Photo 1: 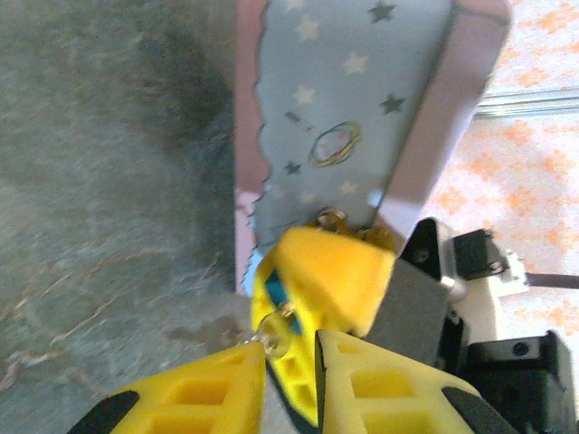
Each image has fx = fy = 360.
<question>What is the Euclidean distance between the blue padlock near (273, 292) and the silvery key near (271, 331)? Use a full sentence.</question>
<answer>The vector from the blue padlock near (273, 292) to the silvery key near (271, 331) has a length of 0.013 m.</answer>
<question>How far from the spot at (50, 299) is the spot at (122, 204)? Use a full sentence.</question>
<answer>Measured point to point, the spot at (122, 204) and the spot at (50, 299) are 0.041 m apart.</answer>
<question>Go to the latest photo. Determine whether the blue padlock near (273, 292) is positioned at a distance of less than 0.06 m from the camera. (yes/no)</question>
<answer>No</answer>
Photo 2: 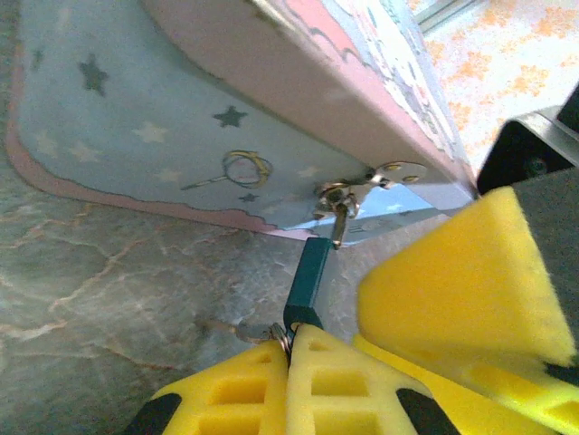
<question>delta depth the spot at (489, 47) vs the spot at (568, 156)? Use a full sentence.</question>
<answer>Relative to the camera, the spot at (489, 47) is deeper than the spot at (568, 156) by 0.527 m.</answer>
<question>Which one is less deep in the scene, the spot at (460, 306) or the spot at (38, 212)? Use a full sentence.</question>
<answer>Of the spot at (460, 306) and the spot at (38, 212), the lower depth value goes to the spot at (460, 306).</answer>
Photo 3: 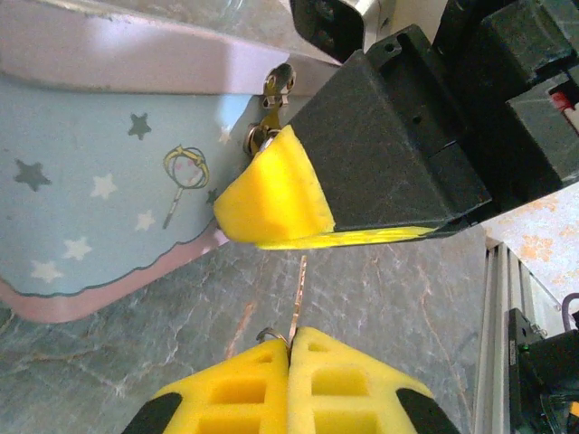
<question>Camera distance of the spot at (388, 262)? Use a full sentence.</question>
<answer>Along the camera's viewing axis, the spot at (388, 262) is 0.352 m out.</answer>
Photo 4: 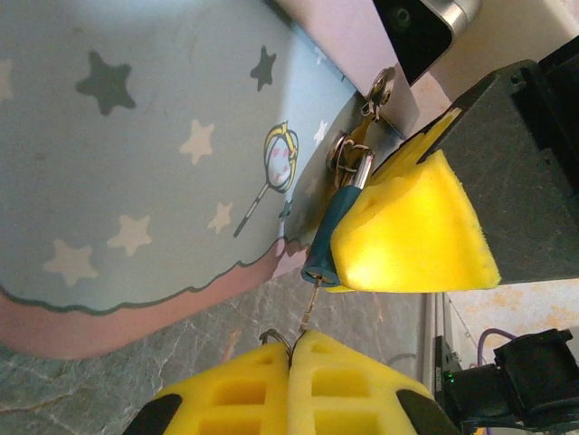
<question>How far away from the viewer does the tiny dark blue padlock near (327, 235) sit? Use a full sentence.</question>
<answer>The distance between the camera and the tiny dark blue padlock near (327, 235) comes out to 0.092 m.</answer>
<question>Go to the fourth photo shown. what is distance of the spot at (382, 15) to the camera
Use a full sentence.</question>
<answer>The camera is separated from the spot at (382, 15) by 0.133 m.</answer>
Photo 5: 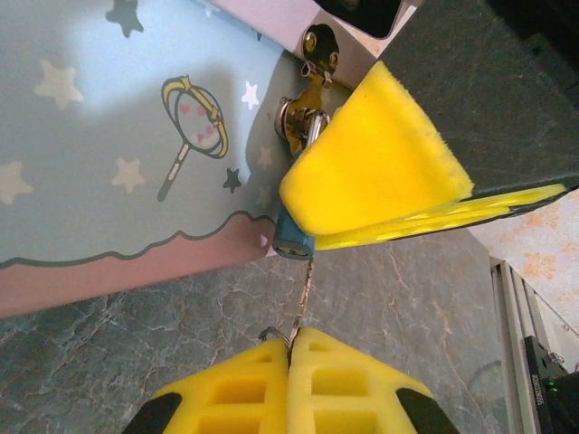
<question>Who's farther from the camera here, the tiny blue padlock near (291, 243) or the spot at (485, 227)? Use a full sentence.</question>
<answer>Between the tiny blue padlock near (291, 243) and the spot at (485, 227), the more distant from the lens is the spot at (485, 227).</answer>
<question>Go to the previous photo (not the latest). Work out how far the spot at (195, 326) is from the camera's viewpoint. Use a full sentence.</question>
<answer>The estimated depth of the spot at (195, 326) from the camera is 0.179 m.</answer>
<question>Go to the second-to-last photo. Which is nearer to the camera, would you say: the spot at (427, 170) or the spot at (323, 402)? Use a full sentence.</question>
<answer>In the comparison between the spot at (427, 170) and the spot at (323, 402), the closer to the camera is the spot at (323, 402).</answer>
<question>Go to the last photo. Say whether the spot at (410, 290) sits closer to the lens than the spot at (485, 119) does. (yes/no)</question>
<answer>No</answer>
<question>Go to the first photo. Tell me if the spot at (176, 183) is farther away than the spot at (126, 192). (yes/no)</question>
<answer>Yes</answer>
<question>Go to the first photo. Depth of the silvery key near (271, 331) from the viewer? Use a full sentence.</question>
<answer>From the lens, the silvery key near (271, 331) is about 0.120 m away.</answer>
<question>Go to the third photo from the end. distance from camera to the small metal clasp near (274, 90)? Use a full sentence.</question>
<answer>The distance from the camera to the small metal clasp near (274, 90) is 0.124 m.</answer>
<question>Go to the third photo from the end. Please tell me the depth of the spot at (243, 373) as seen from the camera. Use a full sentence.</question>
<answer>The z-distance from the camera to the spot at (243, 373) is 0.072 m.</answer>
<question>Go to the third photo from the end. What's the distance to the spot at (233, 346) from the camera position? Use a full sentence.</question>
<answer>Relative to the camera, the spot at (233, 346) sits at a depth of 0.194 m.</answer>
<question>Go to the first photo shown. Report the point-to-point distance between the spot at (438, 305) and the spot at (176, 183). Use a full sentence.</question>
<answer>The vector from the spot at (438, 305) to the spot at (176, 183) has a length of 0.121 m.</answer>
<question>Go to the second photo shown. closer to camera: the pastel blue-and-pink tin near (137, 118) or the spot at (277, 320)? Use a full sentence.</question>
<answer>In the depth comparison of the pastel blue-and-pink tin near (137, 118) and the spot at (277, 320), the closer one is the pastel blue-and-pink tin near (137, 118).</answer>
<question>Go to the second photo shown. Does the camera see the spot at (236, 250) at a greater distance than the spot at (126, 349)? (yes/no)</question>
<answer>Yes</answer>
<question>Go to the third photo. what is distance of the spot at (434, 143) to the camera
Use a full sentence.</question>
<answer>The estimated depth of the spot at (434, 143) from the camera is 0.105 m.</answer>
